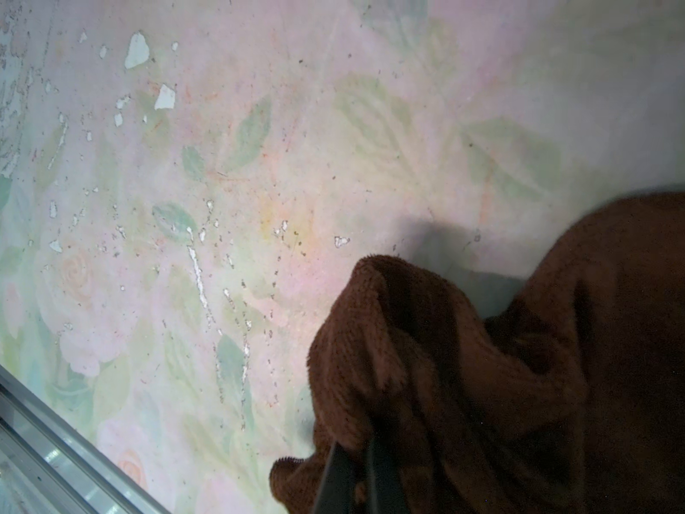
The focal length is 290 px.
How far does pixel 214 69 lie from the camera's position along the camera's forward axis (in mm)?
154

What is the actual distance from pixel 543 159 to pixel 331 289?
0.092m

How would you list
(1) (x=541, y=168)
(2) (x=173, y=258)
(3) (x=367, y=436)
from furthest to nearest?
(2) (x=173, y=258), (1) (x=541, y=168), (3) (x=367, y=436)

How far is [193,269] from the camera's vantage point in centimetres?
16.5

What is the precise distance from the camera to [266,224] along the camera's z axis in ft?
0.471

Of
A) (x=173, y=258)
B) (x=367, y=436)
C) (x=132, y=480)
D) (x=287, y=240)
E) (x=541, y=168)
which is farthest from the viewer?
(x=132, y=480)

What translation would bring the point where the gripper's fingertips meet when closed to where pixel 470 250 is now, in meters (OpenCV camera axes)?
(0.045, -0.055, 0.013)

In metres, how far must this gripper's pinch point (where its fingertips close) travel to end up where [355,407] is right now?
0.025

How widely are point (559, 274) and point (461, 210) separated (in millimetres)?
37

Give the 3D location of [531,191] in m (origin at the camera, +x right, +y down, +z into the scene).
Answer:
(0.066, -0.021, 0.099)

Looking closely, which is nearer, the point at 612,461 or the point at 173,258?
the point at 612,461

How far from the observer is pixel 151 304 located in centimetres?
18.0

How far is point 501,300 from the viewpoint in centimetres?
10.3

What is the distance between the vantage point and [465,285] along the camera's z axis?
0.108 metres

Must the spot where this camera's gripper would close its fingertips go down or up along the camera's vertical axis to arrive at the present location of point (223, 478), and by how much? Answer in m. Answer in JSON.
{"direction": "down", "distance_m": 0.064}

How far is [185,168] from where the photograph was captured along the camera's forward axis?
0.540ft

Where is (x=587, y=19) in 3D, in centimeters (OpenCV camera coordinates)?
(7.8, -7.1, 9.1)

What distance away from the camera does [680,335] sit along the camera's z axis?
0.080 m

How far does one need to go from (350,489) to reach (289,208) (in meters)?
0.105

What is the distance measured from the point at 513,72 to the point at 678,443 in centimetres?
12.0

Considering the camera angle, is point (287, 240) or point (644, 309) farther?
point (287, 240)

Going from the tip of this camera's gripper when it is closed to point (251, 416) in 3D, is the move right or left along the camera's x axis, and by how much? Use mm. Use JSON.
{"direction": "left", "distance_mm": 52}

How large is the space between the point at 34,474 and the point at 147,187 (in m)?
0.268

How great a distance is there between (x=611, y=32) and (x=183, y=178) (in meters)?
0.190

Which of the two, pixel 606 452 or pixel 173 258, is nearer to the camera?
pixel 606 452

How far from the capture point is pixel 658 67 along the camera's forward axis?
8.5cm

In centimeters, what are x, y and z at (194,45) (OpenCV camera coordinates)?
(-7.9, -10.5, 15.9)
